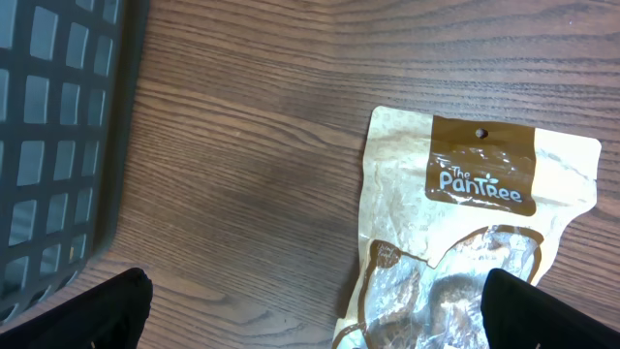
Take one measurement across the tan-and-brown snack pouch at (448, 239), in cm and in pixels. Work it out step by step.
True span: about 13.7 cm
Edge pixels: (359, 225), (554, 257)
Span in pixels = sqrt((554 - 359)^2 + (257 - 225)^2) = 198 px
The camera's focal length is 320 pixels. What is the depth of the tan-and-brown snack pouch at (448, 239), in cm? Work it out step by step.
Distance from the camera = focal length * true span / span in pixels = 320 * 13.7 / 198 = 22.1 cm
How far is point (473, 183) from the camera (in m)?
0.209
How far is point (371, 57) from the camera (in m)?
0.237
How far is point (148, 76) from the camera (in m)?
0.270
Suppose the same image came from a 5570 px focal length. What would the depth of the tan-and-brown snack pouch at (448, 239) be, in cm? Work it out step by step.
Distance from the camera = focal length * true span / span in pixels = 5570 * 13.7 / 198 = 385.4 cm
